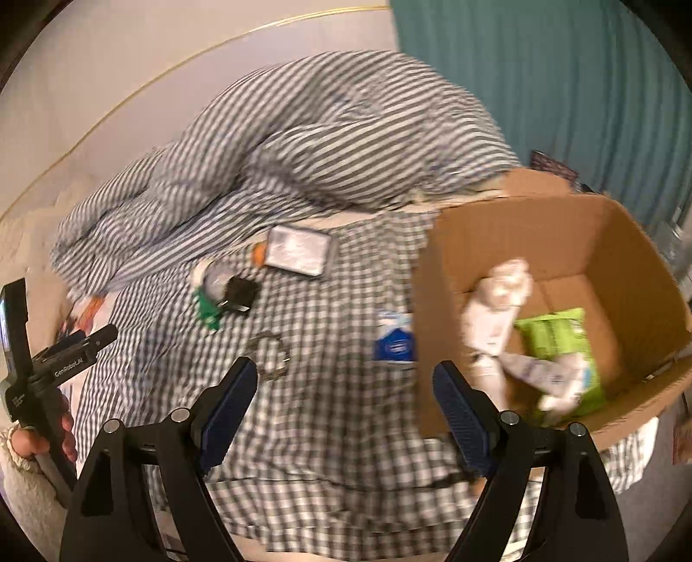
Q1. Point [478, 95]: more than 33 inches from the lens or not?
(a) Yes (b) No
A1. a

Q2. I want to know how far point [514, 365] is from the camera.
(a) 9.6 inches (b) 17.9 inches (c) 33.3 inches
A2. a

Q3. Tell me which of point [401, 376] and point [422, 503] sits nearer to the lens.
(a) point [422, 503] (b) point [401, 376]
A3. a

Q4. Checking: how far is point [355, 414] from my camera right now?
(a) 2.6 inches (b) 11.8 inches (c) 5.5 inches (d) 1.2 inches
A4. b

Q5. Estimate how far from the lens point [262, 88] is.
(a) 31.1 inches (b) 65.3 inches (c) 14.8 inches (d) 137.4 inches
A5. c

